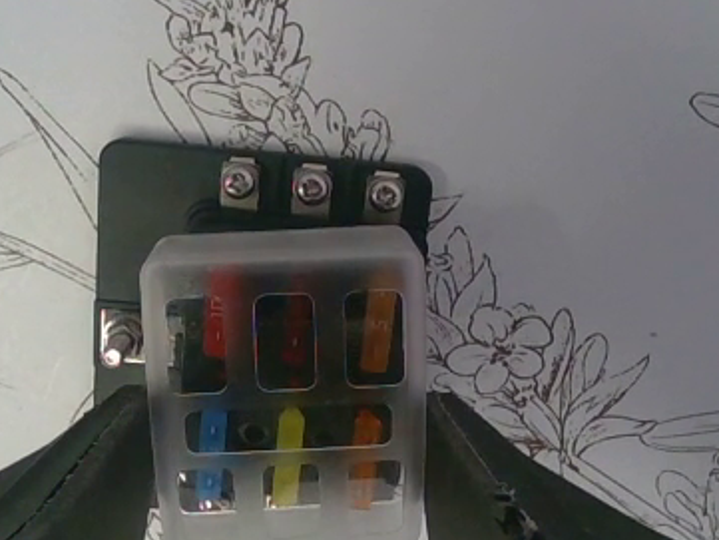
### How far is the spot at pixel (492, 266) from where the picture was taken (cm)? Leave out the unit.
17.6

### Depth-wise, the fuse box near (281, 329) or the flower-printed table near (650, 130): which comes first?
fuse box

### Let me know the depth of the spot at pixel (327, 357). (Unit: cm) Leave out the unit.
14.5

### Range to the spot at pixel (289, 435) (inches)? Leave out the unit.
5.8

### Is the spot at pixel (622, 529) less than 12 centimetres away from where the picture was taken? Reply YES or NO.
YES

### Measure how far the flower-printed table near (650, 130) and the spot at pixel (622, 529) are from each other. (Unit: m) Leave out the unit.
0.108

